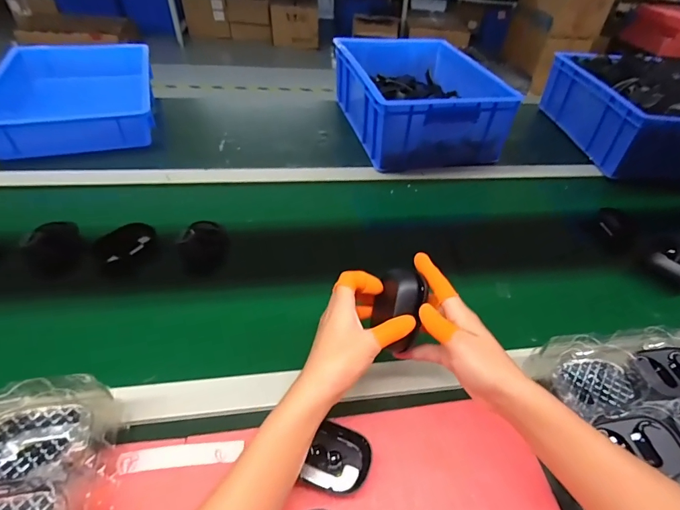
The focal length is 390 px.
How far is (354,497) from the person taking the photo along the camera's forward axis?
1.196ft

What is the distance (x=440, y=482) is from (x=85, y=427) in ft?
1.089

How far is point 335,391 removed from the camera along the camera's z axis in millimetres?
346

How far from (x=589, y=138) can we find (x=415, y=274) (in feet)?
2.423

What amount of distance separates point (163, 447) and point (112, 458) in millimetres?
42

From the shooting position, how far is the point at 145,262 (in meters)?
0.589

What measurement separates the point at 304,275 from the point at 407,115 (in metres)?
0.347

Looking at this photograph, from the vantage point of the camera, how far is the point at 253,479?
307mm

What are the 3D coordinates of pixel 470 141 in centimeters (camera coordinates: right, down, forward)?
(26.8, -23.2, 77.5)

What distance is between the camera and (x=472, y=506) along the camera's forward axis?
36.0 cm

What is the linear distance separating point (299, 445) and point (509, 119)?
71.7 centimetres

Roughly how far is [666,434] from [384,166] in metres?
0.582

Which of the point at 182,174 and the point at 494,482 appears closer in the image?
the point at 494,482

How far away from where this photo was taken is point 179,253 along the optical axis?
0.601m

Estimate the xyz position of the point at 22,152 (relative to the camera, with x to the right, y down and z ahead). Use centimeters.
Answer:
(-55.9, -18.2, 74.0)

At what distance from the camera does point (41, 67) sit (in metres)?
0.987

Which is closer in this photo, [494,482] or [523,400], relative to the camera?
[523,400]

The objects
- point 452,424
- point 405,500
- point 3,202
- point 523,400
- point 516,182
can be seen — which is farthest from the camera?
point 516,182

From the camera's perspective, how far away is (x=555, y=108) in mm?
975

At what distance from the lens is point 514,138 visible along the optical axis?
1073mm

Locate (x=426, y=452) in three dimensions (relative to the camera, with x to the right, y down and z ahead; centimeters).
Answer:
(9.0, 20.2, 39.2)

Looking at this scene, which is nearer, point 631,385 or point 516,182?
point 631,385

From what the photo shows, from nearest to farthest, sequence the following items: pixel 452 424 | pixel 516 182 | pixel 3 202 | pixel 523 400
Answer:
pixel 523 400 < pixel 452 424 < pixel 3 202 < pixel 516 182
